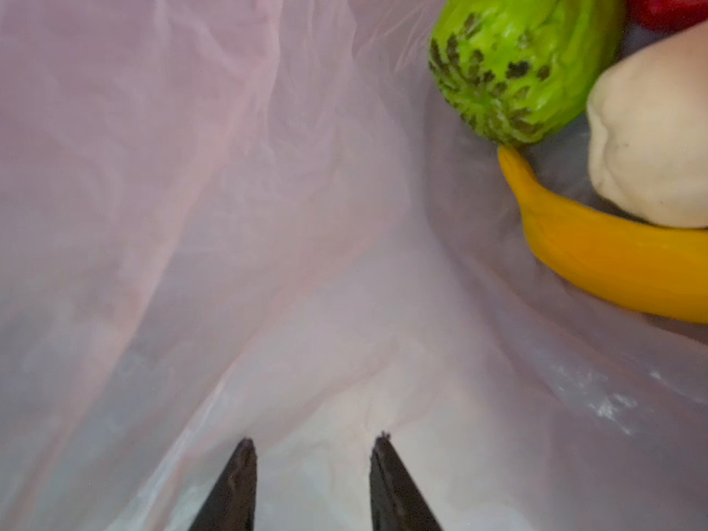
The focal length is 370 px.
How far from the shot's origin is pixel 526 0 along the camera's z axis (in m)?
0.140

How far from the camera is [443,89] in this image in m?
0.183

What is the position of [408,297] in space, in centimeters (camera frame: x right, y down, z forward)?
(2.8, 1.6, 20.2)

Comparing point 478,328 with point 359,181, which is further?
point 359,181

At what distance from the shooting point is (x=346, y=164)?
0.762ft

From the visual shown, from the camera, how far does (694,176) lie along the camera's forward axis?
0.420 ft

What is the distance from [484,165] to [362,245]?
2.96 inches

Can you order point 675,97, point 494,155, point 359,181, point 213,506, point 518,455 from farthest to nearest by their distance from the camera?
point 359,181 → point 494,155 → point 518,455 → point 675,97 → point 213,506

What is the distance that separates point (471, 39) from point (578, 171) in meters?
0.077

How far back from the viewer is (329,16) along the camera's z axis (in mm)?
261

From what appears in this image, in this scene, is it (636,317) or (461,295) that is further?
(461,295)

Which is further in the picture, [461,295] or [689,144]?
[461,295]

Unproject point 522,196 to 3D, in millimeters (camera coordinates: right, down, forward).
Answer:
(74, -30, 176)

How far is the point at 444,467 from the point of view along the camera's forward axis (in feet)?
0.592

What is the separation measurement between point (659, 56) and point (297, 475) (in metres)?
0.232

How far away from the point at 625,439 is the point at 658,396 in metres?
0.019

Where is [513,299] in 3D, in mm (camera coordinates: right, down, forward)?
(72, 15, 182)

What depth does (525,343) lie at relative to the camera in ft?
0.580

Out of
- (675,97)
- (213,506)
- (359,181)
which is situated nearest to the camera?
(213,506)

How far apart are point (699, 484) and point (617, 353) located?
44mm

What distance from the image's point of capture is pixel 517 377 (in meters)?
0.176

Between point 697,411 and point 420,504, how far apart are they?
135 millimetres

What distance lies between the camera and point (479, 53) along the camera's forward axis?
152 millimetres
